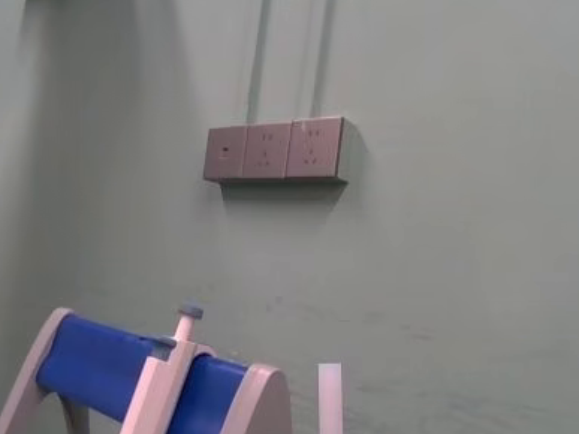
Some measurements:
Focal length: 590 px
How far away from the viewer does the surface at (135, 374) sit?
~47.0 centimeters
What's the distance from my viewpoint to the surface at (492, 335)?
~68.0 centimeters
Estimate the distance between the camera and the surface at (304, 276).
~86.0 centimeters
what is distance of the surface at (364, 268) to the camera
~80.1 centimeters
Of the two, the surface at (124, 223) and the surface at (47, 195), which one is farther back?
the surface at (47, 195)
